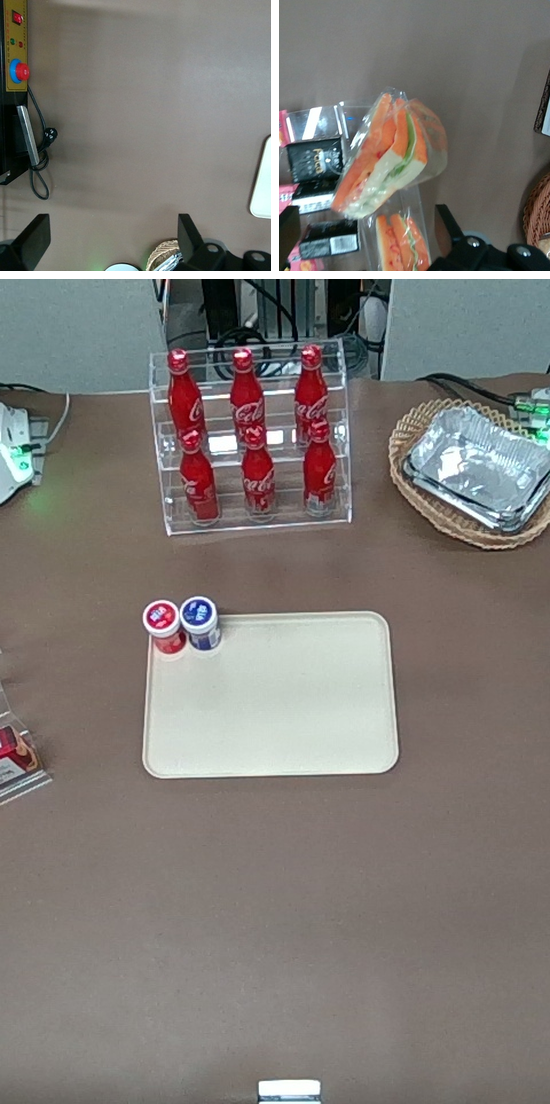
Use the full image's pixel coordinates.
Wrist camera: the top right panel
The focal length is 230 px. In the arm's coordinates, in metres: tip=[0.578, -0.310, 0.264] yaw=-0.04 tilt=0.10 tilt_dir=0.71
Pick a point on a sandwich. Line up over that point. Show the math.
Sandwich: pixel (390, 157)
Where the gripper would land: (368, 184)
Offset right in the image ~ 0.017 m
Offset up in the image ~ 0.029 m
Image right, in the arm's axes = (cos(yaw), sin(yaw)) = (cos(-0.04), sin(-0.04)) = (0.999, -0.040)
Image up, in the arm's axes = (-sin(yaw), cos(yaw)) = (0.040, 0.999)
Move = offset right * image right + offset up * image up = 0.017 * (0.999, -0.040) + 0.029 * (0.040, 0.999) = (0.018, 0.028) m
Target = tip + move = (0.578, -0.310) + (0.018, 0.028) = (0.596, -0.282) m
Distance to move = sqrt(0.018**2 + 0.028**2) = 0.033 m
Lined up already (within 0.02 m)? 0.033 >= 0.02, so no
